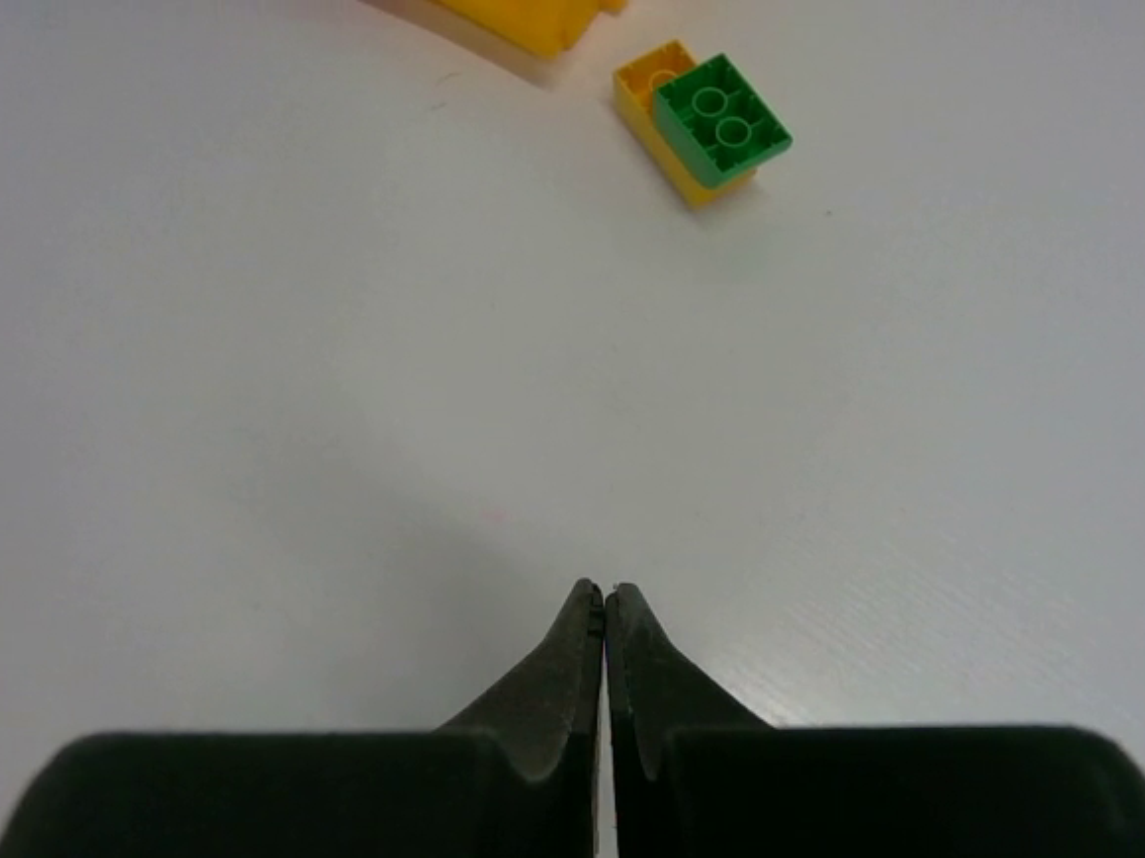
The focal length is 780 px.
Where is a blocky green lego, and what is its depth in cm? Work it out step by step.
Position in the image: (712, 119)
Endpoints: (680, 76), (750, 167)
Span in pixels = √((750 − 680)² + (167 − 76)²) = 115 px
Physical span ≈ 4.4 cm
Distance = focal length × physical span / span in pixels = 780 × 4.4 / 115 = 29.8 cm
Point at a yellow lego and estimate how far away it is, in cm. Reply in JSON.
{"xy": [669, 60], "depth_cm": 32.1}
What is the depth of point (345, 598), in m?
0.286
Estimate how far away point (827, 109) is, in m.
0.333
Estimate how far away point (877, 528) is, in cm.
28.2
